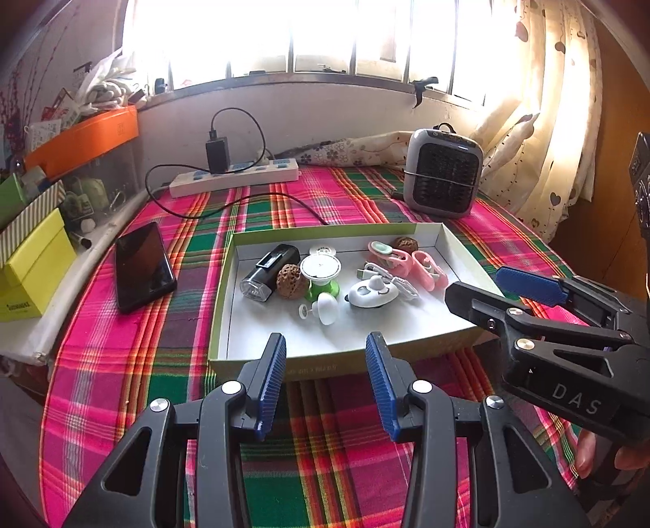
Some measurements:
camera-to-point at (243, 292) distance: 219 mm
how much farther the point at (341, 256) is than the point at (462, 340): 97 mm
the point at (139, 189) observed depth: 461 mm
